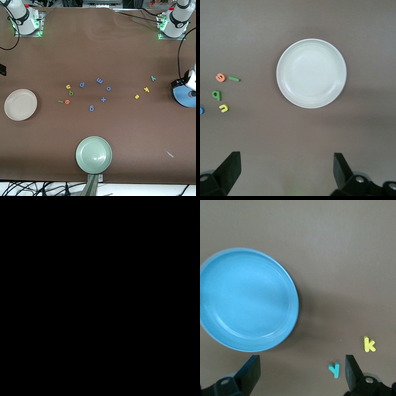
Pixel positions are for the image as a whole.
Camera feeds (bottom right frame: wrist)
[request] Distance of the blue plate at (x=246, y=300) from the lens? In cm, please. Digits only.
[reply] 31.1
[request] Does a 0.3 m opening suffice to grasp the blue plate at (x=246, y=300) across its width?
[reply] yes
